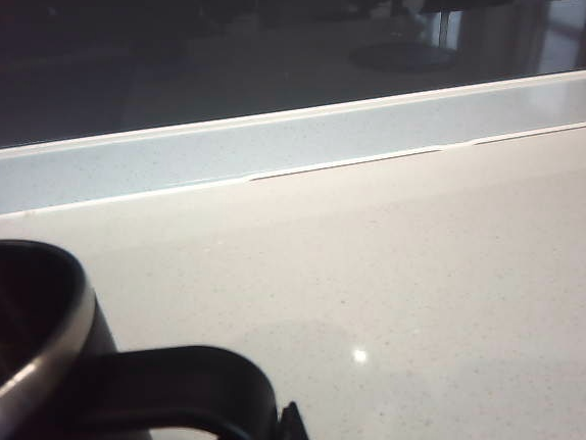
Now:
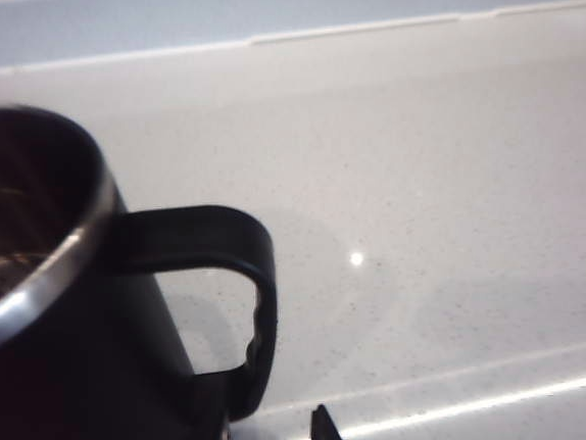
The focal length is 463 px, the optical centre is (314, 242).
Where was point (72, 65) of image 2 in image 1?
[81, 208]
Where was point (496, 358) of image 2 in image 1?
out of view
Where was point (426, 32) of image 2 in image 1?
[410, 162]
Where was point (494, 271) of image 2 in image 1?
[498, 418]
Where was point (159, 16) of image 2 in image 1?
[165, 162]
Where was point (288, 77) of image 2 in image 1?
[284, 212]
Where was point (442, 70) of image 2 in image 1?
[428, 200]
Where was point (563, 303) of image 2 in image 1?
out of view
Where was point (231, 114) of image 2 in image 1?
[230, 253]
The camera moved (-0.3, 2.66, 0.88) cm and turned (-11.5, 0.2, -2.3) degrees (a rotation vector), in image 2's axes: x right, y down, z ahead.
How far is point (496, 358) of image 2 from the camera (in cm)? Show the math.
In image 1: out of view, so can't triangulate
Depth by eye ~ 18.7 cm
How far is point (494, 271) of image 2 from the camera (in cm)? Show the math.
In image 1: (498, 418)
Lens distortion: small
Corrected for the turn = (498, 418) rotated by (11.5, -0.2, 2.3) degrees = (481, 324)
Parallax in y = 324 - 271 = 53 px
Pixels from centre = 324 - 242 = 82 px
Depth = (focal length * move down - pixels from centre * move ahead) / parallax = (463 * 2.66 - 82 * 0.88) / 53 = (1231.58 - 72.16) / 53 = 1159.42 / 53 = 21.9 cm
